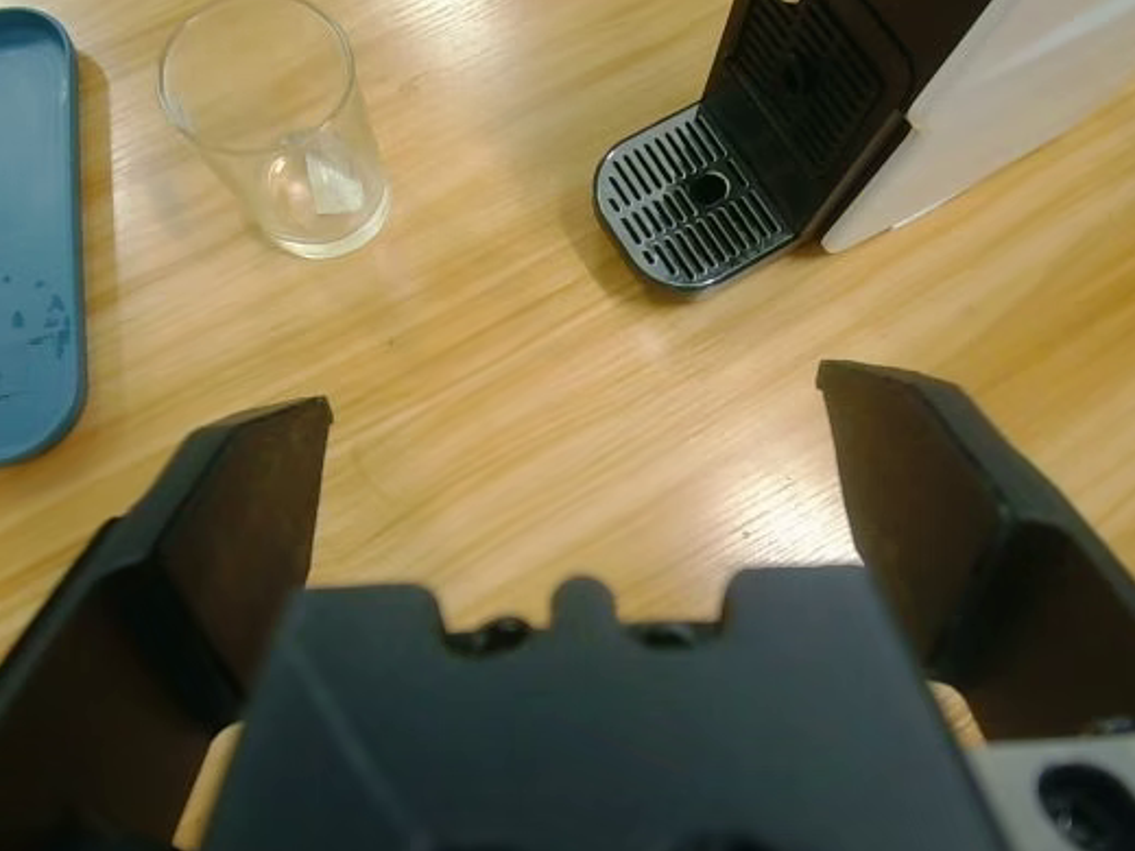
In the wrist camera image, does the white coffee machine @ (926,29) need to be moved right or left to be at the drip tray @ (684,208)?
left
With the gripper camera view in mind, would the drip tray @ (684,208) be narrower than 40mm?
No.
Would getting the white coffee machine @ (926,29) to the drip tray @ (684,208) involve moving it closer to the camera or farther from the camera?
farther
